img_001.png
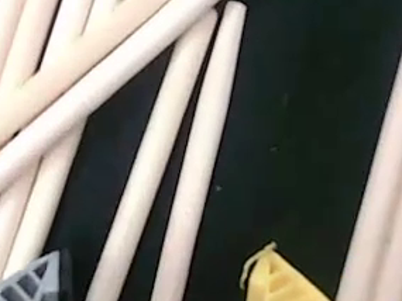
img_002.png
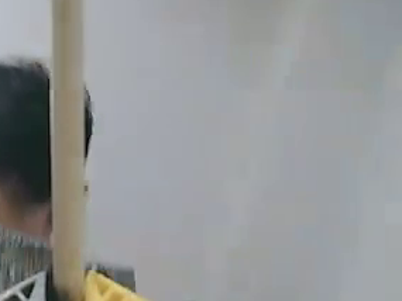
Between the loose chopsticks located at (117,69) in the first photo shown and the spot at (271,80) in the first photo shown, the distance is three centimetres.
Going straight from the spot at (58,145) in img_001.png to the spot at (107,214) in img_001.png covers two centimetres.
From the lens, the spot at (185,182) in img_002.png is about two hundred one centimetres away.
